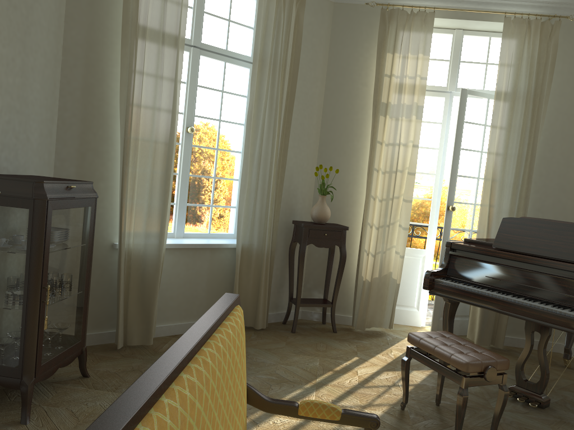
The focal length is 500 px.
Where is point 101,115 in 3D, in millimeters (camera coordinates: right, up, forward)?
(-1484, 795, 3970)

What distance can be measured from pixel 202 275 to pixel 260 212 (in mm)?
822

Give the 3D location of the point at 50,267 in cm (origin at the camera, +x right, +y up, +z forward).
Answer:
(-138, -31, 290)

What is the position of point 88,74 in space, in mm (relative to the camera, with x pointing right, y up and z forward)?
(-1548, 1094, 3873)

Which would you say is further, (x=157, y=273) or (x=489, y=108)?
(x=489, y=108)

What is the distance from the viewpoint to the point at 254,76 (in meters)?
4.63

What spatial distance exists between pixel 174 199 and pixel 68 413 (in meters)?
2.27

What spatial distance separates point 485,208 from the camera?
515cm

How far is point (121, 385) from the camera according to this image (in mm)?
3438

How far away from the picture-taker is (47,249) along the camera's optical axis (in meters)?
2.85

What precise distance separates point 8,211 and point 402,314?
432 centimetres

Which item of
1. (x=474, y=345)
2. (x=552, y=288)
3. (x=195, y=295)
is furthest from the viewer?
(x=195, y=295)

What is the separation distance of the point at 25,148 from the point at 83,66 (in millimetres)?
836

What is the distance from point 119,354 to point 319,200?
241cm

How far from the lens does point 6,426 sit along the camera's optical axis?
9.09 feet

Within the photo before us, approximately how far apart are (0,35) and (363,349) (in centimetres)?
384

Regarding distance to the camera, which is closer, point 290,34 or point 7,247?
point 7,247

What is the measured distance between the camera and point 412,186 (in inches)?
205

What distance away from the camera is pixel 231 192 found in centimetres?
520

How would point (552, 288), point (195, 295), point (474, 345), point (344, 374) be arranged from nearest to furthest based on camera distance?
point (474, 345), point (552, 288), point (344, 374), point (195, 295)

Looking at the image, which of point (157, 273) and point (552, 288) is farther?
point (157, 273)

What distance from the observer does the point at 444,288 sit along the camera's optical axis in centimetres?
398

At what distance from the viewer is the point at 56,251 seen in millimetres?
2959
